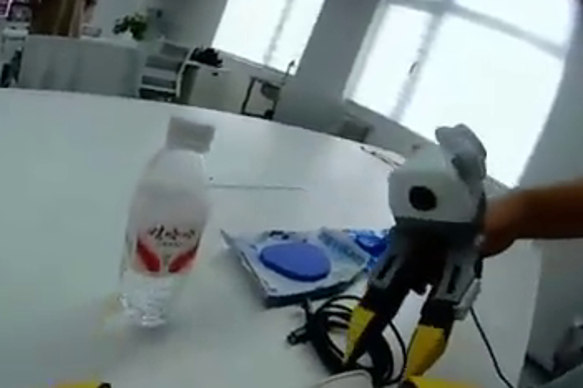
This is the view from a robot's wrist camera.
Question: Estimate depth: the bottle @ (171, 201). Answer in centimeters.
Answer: 23.0 cm

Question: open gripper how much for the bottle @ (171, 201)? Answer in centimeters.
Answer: 5.4 cm

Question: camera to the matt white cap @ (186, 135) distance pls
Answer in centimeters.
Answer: 21.8 cm

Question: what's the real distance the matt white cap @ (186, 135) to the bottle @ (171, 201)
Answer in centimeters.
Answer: 4.6 cm

